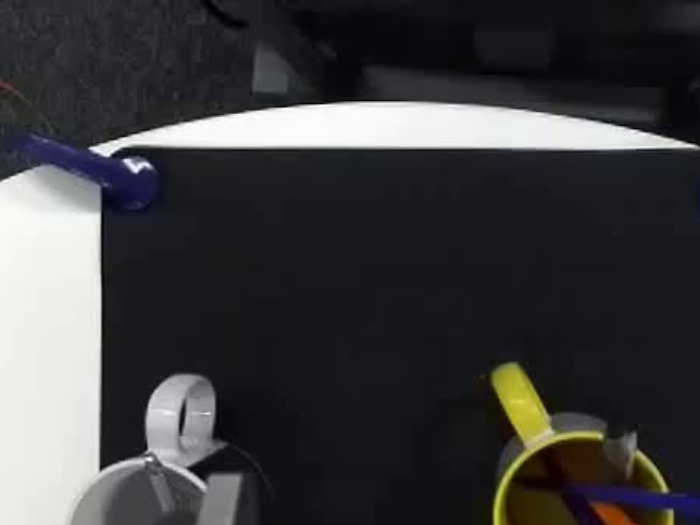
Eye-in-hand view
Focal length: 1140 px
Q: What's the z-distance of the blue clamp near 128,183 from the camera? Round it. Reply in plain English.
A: Estimated at 24 inches.
